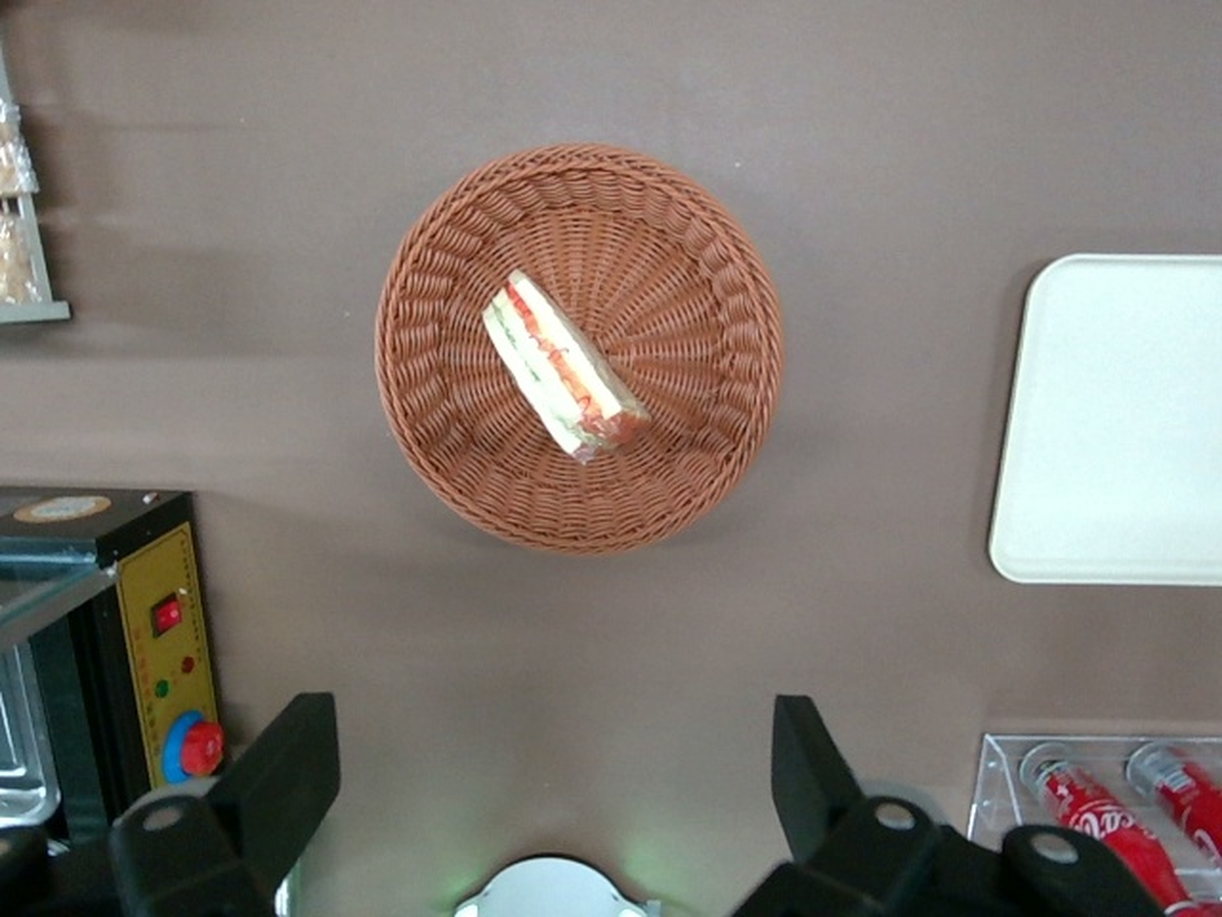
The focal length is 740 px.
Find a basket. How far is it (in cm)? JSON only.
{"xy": [646, 262], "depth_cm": 55.7}
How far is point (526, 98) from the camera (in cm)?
53.8
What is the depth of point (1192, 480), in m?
0.604
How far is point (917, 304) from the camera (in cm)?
57.3
